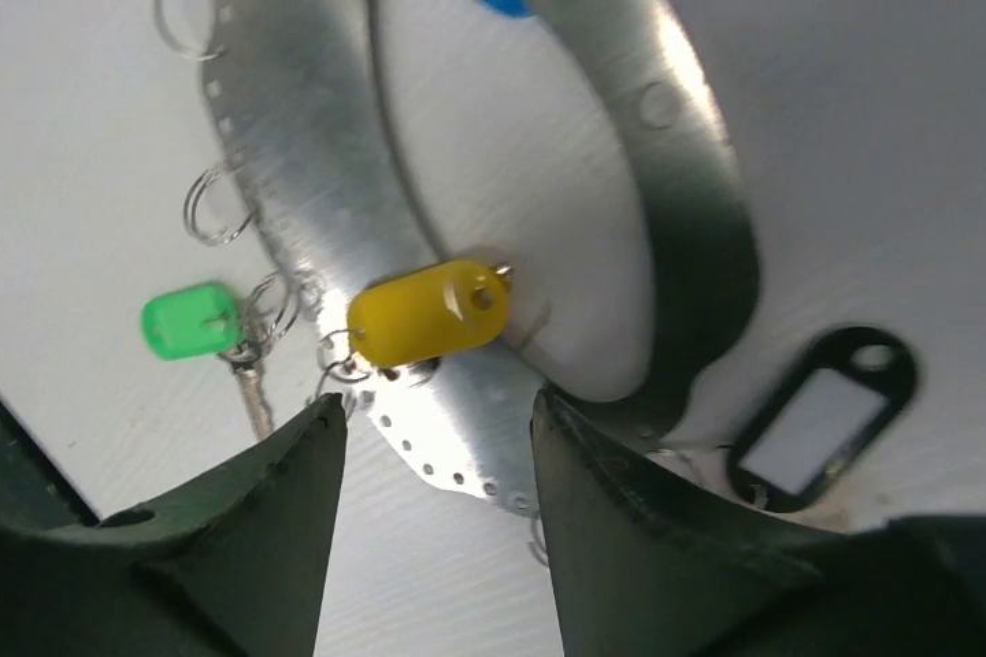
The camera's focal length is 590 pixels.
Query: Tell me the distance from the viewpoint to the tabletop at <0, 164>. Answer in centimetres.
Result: About 21.6 centimetres.
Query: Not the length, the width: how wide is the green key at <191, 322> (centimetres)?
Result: The green key at <191, 322>: about 2.3 centimetres.
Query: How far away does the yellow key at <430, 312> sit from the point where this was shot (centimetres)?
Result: Close to 14.8 centimetres.
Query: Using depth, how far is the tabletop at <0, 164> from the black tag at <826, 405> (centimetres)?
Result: ~27.4 centimetres
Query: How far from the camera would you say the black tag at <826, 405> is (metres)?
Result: The black tag at <826, 405> sits about 0.129 metres away.
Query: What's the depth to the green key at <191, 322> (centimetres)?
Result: The green key at <191, 322> sits about 19.5 centimetres away.
